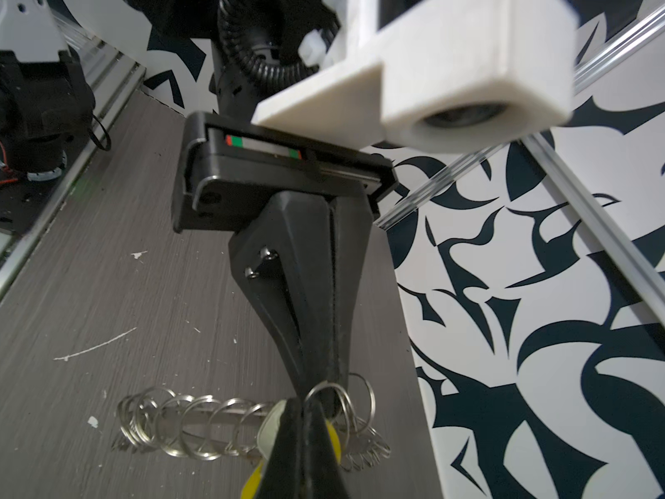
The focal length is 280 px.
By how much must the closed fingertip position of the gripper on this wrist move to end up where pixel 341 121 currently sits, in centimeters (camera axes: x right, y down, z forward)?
(1.4, -9.5, 0.9)

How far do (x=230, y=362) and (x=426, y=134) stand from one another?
0.397 m

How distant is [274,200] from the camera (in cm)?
10.1

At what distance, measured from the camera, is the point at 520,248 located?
0.633 meters

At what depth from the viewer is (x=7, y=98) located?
0.232 metres

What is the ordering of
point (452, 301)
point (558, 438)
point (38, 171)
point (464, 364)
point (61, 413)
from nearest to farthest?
point (61, 413) < point (38, 171) < point (558, 438) < point (464, 364) < point (452, 301)

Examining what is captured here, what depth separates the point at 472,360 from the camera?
2.057ft

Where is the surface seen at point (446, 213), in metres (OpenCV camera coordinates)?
(0.302, -0.092, 0.798)

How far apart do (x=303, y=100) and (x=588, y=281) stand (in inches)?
25.29

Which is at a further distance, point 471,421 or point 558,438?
point 471,421

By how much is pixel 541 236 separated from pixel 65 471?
0.797 meters

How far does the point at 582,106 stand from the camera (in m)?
0.634

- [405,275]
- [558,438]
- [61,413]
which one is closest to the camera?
[61,413]

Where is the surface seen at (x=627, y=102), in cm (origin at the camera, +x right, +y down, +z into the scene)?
(53.5, -25.2, 58.0)

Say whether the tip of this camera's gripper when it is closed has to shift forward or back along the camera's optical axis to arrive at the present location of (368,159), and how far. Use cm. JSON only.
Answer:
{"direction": "forward", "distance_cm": 4.5}

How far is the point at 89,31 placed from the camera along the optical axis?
1.578ft

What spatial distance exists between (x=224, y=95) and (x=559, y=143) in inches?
29.02

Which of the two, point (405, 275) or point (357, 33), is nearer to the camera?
point (357, 33)

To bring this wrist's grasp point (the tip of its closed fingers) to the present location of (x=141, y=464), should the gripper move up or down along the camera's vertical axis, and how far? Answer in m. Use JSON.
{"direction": "down", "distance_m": 0.162}

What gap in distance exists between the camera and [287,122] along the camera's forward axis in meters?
0.103

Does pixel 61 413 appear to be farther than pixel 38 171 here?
No

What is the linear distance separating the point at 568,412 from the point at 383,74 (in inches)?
25.05

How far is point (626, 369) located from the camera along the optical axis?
1.546ft

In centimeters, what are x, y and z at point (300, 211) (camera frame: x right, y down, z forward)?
(-1.3, -1.3, 10.1)

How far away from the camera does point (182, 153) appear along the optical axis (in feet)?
0.320

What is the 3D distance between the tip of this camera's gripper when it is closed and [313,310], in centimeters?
3.2

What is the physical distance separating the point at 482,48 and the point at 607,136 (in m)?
0.740
